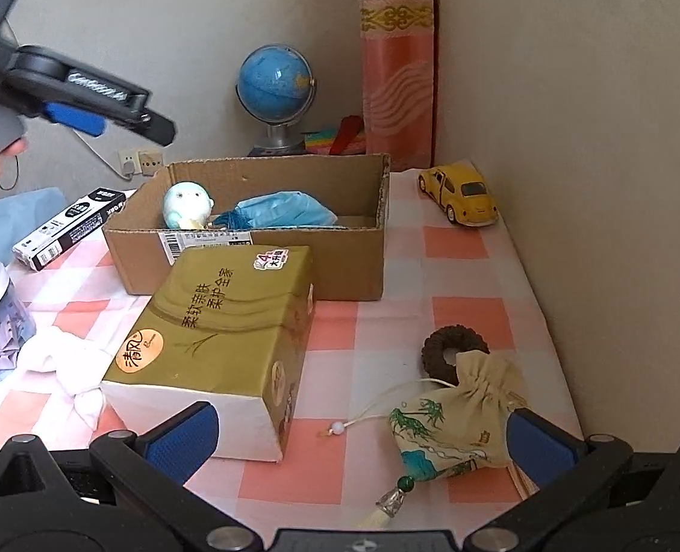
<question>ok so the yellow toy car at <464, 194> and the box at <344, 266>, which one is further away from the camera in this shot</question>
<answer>The more distant is the yellow toy car.</answer>
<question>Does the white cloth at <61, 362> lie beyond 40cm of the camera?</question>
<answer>Nope.</answer>
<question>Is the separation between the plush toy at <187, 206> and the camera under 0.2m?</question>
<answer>Nope.</answer>
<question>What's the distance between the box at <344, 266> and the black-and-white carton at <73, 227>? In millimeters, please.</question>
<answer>About 356mm, straight-line.</answer>
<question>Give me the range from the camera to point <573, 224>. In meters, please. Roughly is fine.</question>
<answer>Roughly 0.27m from the viewpoint.</answer>
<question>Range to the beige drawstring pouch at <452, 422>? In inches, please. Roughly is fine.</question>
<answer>I'd estimate 9in.</answer>
